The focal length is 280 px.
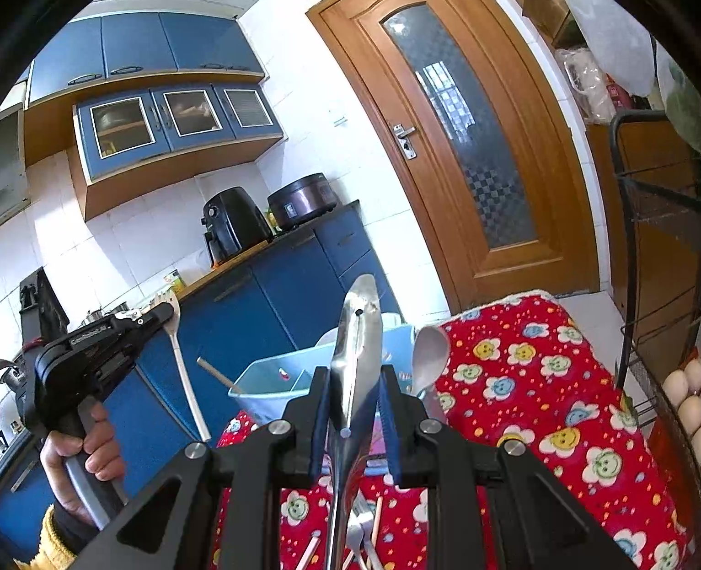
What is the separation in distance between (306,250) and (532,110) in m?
1.158

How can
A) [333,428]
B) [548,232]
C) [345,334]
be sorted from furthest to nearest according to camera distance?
[548,232], [345,334], [333,428]

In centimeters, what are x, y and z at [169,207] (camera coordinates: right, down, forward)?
(-86.4, -38.6, 111.1)

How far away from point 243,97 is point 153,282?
106.2cm

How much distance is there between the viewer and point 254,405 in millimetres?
239

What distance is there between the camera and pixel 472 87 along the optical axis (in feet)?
3.037

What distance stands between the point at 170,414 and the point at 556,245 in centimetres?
160.4

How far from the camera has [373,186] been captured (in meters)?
1.369

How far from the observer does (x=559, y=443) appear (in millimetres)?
159

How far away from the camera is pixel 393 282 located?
158.0 centimetres

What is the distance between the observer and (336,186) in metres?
1.459

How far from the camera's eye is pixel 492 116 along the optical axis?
3.128ft

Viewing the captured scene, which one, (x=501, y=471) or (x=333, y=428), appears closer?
(x=501, y=471)

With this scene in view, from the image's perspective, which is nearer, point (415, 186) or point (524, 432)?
point (524, 432)

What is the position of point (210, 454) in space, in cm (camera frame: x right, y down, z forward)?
(-4.3, 5.0, 6.5)

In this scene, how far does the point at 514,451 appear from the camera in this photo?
0.062m

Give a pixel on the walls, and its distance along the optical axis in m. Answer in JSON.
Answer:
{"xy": [314, 77], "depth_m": 1.190}

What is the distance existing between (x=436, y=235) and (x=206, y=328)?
3.626 ft
